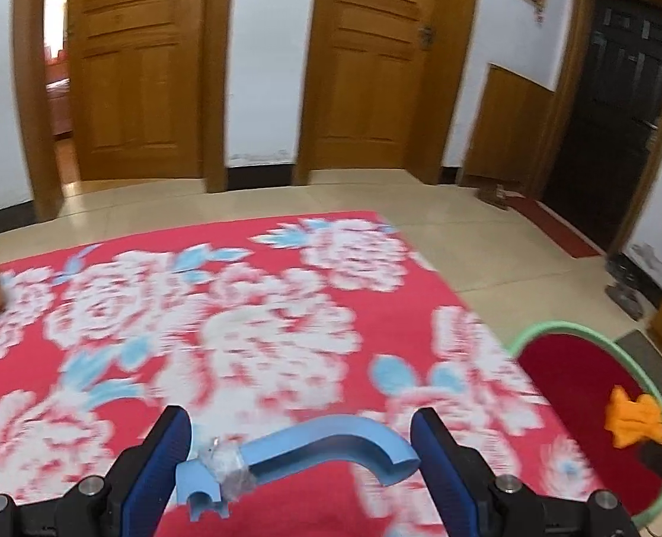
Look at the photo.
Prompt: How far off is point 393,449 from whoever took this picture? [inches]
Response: 3.9 in

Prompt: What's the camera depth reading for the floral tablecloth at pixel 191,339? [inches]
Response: 9.7 in

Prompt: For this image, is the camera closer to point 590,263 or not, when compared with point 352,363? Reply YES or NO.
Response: NO

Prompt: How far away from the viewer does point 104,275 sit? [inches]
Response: 11.4 in

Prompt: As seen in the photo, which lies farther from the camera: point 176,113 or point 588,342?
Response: Point 176,113

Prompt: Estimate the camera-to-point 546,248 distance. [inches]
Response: 72.4 in

